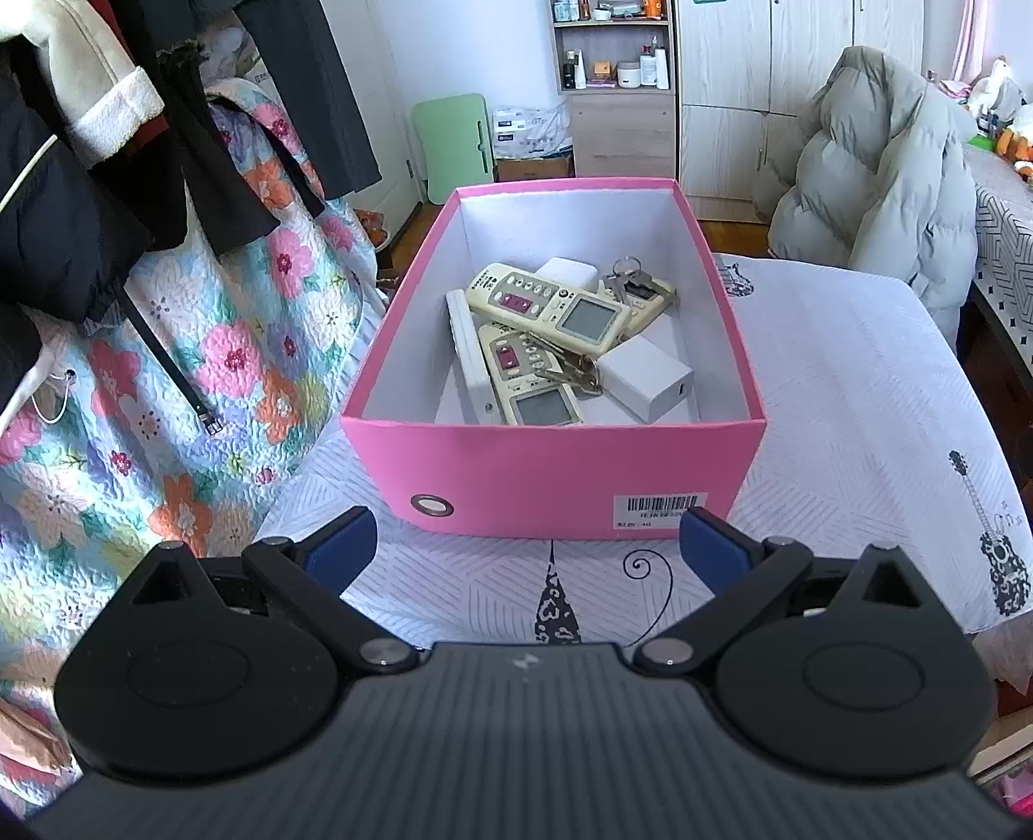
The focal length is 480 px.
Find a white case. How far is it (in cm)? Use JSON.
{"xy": [569, 272], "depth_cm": 43.6}
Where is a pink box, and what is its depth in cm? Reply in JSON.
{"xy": [555, 472], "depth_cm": 23.3}
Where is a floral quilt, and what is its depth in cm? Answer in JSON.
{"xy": [232, 361], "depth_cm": 79.6}
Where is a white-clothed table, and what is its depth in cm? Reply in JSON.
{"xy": [859, 413], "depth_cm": 31.8}
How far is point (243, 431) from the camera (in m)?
0.868
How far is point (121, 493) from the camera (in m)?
0.596
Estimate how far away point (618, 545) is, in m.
0.280
